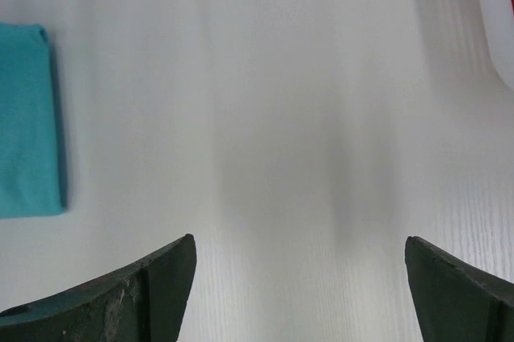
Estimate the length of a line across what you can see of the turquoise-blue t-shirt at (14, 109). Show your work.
True span ≈ 21.0 cm
Endpoints: (14, 25), (14, 216)
Span in the image = 216 - 25 = 191 px
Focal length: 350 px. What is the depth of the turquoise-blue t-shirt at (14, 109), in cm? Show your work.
Depth = focal length * true span / span in the image = 350 * 21.0 / 191 = 38.5 cm
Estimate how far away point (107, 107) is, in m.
0.362
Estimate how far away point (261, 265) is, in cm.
31.4
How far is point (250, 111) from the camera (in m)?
0.321
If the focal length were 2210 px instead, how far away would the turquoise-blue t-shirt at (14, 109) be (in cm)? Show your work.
Depth = focal length * true span / span in the image = 2210 * 21.0 / 191 = 243.0 cm
